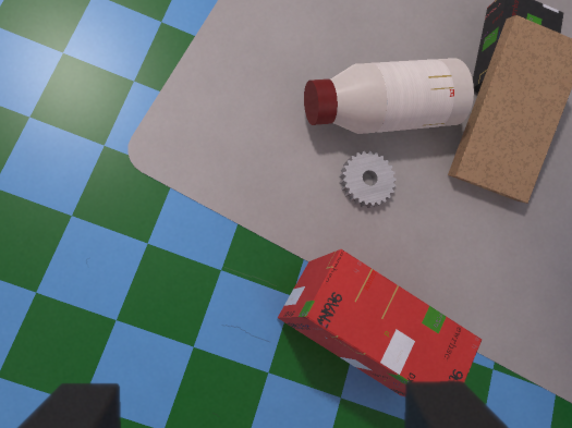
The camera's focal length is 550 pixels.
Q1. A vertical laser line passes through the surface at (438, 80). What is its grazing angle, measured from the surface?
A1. 89 degrees

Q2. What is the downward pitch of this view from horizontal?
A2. 72 degrees

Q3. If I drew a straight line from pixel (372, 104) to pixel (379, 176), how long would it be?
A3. 55 mm

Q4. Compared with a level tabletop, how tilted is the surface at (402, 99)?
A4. 27 degrees

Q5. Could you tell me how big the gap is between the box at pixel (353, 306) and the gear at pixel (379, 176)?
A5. 52 mm

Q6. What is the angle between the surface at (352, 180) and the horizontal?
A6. 1 degree

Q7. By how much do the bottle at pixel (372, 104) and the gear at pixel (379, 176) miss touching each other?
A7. 12 mm

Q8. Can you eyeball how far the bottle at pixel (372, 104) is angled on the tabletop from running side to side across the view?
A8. 10 degrees

